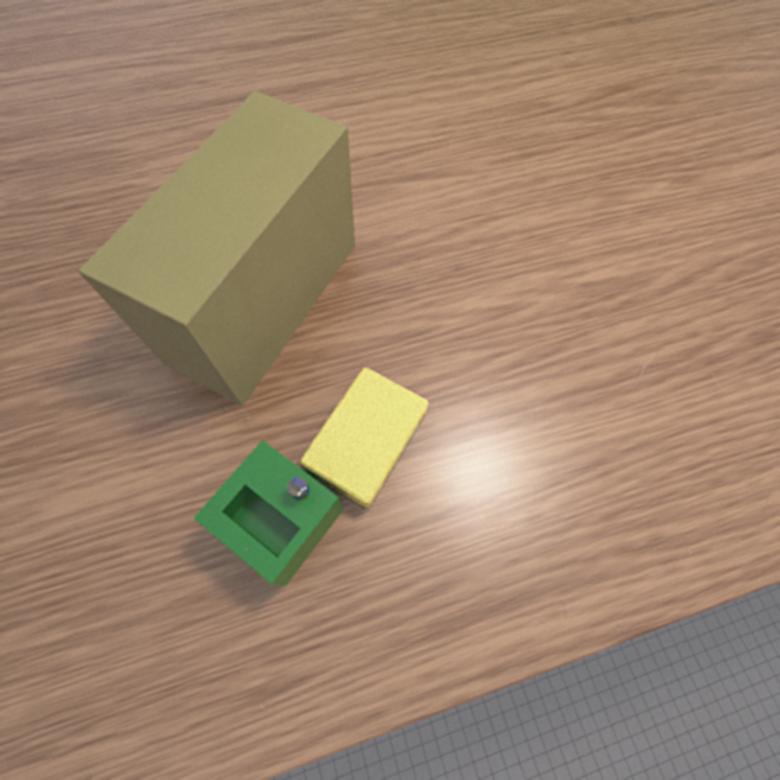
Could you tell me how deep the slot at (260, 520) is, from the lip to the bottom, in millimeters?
about 27 mm
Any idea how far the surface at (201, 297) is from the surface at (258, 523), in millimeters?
about 172 mm
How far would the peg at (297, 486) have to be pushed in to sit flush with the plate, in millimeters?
about 17 mm
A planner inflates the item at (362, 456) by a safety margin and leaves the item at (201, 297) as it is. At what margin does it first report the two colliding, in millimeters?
about 81 mm
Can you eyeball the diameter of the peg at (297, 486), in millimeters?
about 13 mm
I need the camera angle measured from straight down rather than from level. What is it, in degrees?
about 24 deg
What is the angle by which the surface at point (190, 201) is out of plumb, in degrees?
about 90 deg
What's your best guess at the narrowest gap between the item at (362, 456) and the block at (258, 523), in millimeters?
about 6 mm
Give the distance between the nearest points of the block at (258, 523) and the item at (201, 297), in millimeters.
about 60 mm
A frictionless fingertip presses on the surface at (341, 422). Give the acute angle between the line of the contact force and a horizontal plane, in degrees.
about 90 deg
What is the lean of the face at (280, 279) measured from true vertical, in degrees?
about 0 deg
